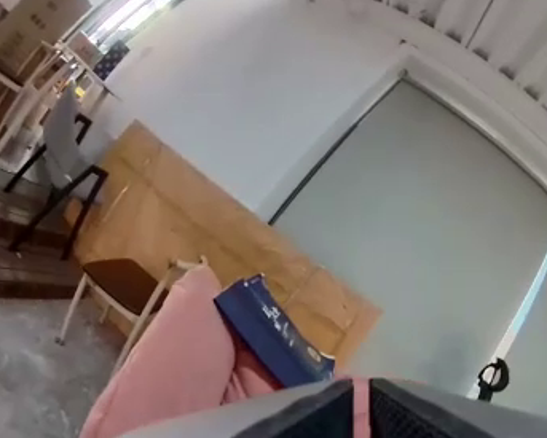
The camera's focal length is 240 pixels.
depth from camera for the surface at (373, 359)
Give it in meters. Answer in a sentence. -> The depth of the surface at (373, 359) is 1.120 m.
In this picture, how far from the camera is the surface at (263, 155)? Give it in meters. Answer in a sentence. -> The surface at (263, 155) has a depth from the camera of 1.405 m.
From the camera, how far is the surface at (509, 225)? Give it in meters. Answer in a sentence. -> Relative to the camera, the surface at (509, 225) sits at a depth of 1.087 m.
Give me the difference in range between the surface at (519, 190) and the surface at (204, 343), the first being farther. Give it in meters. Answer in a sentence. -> The difference in camera distance, the surface at (519, 190) minus the surface at (204, 343), is 0.845 m.
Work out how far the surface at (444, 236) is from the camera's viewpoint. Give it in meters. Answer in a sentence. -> The surface at (444, 236) lies at roughly 1.202 m from the camera.
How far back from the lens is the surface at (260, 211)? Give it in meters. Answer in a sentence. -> The distance between the lens and the surface at (260, 211) is 1.366 m.
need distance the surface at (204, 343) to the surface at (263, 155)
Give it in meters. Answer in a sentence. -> The vector from the surface at (204, 343) to the surface at (263, 155) has a length of 1.230 m.
